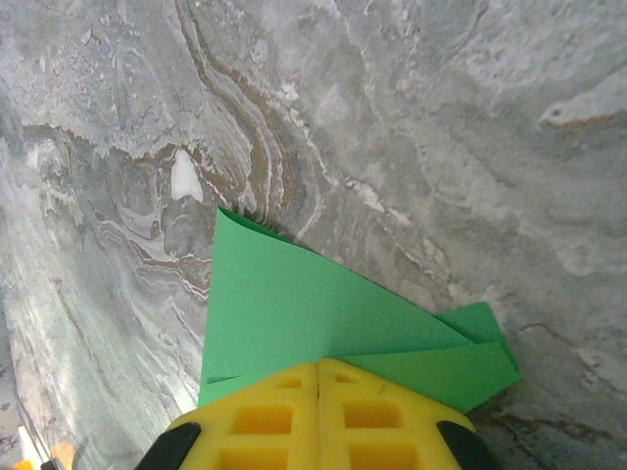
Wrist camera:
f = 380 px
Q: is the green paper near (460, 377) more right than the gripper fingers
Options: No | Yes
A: Yes
